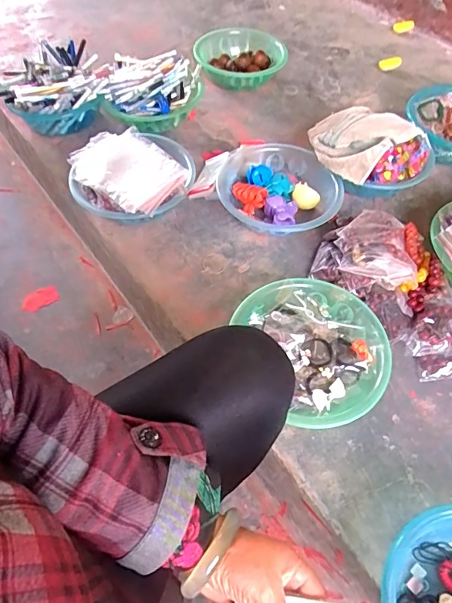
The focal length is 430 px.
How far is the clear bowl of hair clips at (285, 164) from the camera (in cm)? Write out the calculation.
Edge pixels: (215, 188), (343, 188)
True size ≈ 25.4 cm
Size in the image = 343 - 215 = 128 px
Distance = focal length · true size / size in the image = 430 · 25.4 / 128 = 85.3 cm
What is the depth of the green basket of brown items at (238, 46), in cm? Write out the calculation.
Edge pixels: (193, 56), (288, 56)
True size ≈ 24.5 cm
Size in the image = 288 - 193 = 95 px
Distance = focal length · true size / size in the image = 430 · 24.5 / 95 = 110.9 cm
